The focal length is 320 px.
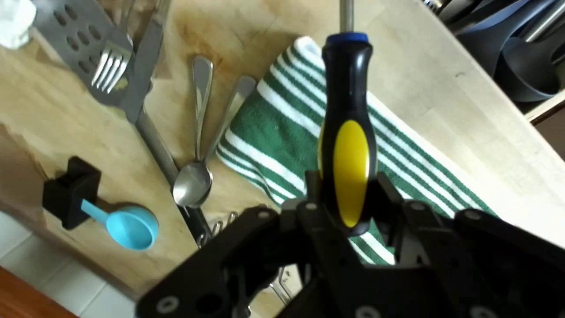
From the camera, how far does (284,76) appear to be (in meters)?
0.29

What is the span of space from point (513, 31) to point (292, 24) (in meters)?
0.25

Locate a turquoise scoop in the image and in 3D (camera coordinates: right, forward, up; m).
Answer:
[133,229], at (-0.216, 0.464, -0.100)

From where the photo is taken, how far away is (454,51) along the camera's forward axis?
0.893 ft

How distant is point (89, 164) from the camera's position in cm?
44.0

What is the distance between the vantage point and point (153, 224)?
1.503ft

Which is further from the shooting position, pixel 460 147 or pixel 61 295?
pixel 61 295

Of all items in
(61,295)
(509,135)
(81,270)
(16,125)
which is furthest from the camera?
(81,270)

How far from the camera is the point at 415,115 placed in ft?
0.99

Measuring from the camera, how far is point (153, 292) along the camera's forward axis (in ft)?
0.28

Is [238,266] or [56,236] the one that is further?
[56,236]

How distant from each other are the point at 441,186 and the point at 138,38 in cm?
34.6

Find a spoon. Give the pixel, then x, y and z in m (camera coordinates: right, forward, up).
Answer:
(193, 183), at (-0.112, 0.399, -0.028)

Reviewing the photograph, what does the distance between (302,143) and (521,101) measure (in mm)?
256

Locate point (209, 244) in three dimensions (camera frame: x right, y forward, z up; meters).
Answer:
(-0.024, 0.104, -0.027)

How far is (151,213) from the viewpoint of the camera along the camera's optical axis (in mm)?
463

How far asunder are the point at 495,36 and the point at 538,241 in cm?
33.9

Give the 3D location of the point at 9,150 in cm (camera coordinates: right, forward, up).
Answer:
(-39.3, 46.3, 1.4)

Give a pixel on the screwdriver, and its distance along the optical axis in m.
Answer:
(349, 133), 0.156 m

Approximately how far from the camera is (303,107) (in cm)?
30.6
